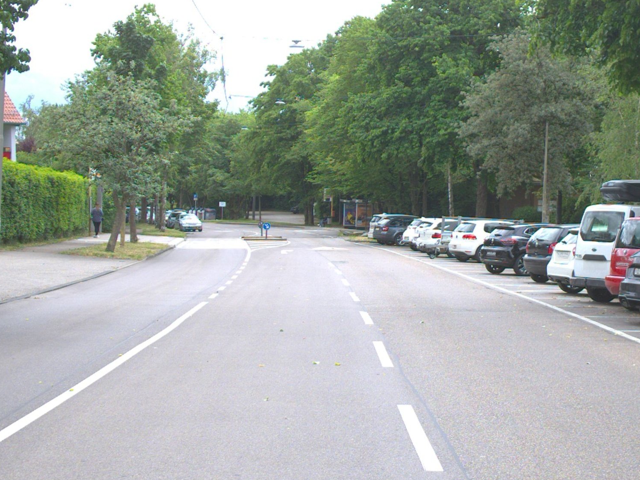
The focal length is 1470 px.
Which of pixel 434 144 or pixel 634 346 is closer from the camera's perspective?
pixel 634 346

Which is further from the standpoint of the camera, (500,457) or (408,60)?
(408,60)

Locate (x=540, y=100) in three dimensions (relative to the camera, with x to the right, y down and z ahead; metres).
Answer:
(8.80, -5.50, 58.55)

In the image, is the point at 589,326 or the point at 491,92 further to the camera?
the point at 491,92

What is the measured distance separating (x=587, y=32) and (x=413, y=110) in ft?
154

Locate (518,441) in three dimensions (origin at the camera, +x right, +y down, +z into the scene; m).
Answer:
(1.33, 1.34, 9.84)

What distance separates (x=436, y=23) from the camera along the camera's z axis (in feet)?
232

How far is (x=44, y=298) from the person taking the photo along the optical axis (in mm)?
25793

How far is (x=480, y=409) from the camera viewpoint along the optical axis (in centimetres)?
1137

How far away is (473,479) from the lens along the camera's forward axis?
8.42 meters

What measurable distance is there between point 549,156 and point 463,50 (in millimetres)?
12480

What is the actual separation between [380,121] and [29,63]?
49097 millimetres

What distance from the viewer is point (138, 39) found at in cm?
5442

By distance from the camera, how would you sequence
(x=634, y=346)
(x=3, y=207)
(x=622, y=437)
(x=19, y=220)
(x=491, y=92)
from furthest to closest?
(x=491, y=92) → (x=19, y=220) → (x=3, y=207) → (x=634, y=346) → (x=622, y=437)

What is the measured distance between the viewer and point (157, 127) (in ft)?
164

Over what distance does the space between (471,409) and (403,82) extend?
6296cm

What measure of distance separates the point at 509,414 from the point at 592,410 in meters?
0.75

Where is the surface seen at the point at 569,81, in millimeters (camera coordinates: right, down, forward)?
(9865, -6227, 58174)

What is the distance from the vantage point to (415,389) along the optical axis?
12738mm

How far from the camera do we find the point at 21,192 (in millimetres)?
50085

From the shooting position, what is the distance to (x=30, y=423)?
10.7 m

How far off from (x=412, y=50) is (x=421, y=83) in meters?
3.80

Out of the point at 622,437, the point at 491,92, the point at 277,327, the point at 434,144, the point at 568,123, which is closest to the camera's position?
the point at 622,437
